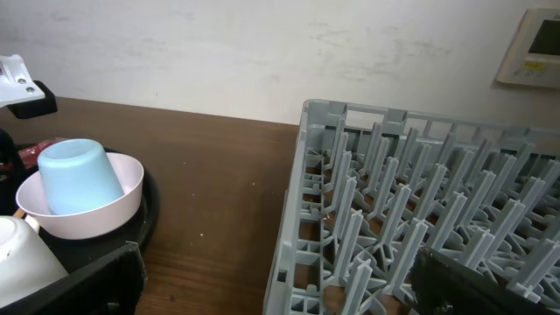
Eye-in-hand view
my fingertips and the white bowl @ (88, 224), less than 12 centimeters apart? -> No
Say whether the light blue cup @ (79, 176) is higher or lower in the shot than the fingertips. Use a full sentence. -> The light blue cup @ (79, 176) is higher in the shot.
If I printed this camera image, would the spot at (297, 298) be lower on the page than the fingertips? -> Yes.
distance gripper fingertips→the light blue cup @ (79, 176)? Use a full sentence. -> The gap between the jaw tips and the light blue cup @ (79, 176) is about 27.1 centimeters.
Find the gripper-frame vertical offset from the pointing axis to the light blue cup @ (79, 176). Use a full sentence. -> The up/down offset of the light blue cup @ (79, 176) from the tool axis, in the gripper's own frame, is 6.3 centimeters down.
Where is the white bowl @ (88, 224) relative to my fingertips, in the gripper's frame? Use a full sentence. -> The hand-frame displacement from the fingertips to the white bowl @ (88, 224) is 19.0 centimeters left, 10.8 centimeters down and 15.5 centimeters forward.
